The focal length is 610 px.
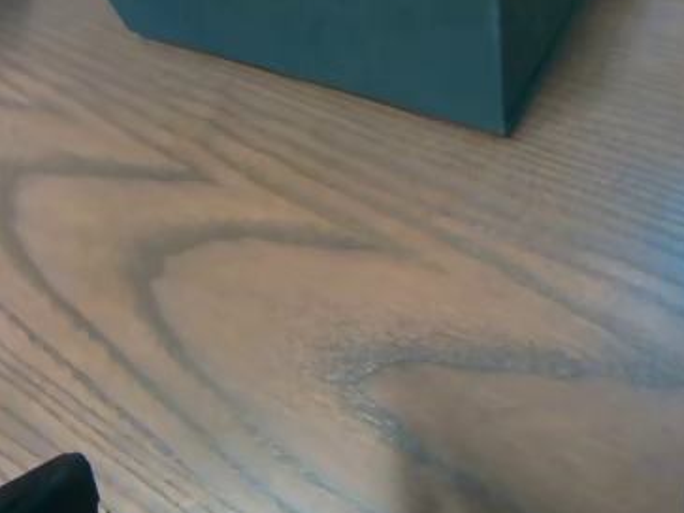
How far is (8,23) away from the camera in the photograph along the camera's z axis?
35.2cm

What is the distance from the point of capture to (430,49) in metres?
0.212

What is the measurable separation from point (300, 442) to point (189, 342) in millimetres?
57

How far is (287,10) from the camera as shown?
241mm

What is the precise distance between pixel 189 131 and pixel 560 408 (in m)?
0.192

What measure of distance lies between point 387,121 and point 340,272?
70mm

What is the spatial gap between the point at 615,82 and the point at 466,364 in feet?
0.419

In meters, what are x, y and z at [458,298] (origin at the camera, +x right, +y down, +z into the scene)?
(0.039, 0.014, 0.202)

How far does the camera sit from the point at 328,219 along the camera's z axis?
0.759 ft

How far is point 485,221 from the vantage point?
21.4 cm

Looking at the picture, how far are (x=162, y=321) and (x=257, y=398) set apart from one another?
0.050 meters

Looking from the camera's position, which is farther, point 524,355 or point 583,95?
point 583,95

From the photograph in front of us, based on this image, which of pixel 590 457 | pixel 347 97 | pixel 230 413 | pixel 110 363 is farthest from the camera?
pixel 347 97

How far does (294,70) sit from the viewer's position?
0.268 metres

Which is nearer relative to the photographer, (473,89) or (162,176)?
(473,89)

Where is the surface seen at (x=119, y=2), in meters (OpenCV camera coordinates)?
(-0.103, -0.119, 0.297)

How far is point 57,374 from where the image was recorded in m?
0.227

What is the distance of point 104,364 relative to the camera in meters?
0.224

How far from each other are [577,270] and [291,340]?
3.88 inches

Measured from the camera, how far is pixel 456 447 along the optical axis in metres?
0.178

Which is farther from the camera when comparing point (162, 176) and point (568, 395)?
point (162, 176)

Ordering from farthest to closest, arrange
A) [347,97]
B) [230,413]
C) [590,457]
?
1. [347,97]
2. [230,413]
3. [590,457]

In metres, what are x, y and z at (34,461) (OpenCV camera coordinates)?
(-0.104, 0.069, 0.211)
